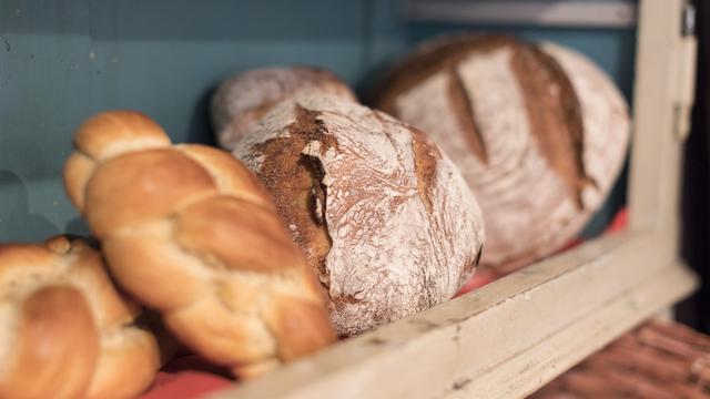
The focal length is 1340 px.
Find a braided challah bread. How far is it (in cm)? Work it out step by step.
Location: (195, 244)
Endpoints: (82, 126), (304, 353)
Size in pixels = sqrt((304 - 82)^2 + (353 - 126)^2) = 318 px
Actual size ≈ 25.0 cm
Distance from the camera = focal length * actual size / size in pixels = 1340 * 25.0 / 318 = 105.3 cm
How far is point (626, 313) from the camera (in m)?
1.505
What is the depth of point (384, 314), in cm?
125.0
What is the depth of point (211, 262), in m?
1.046
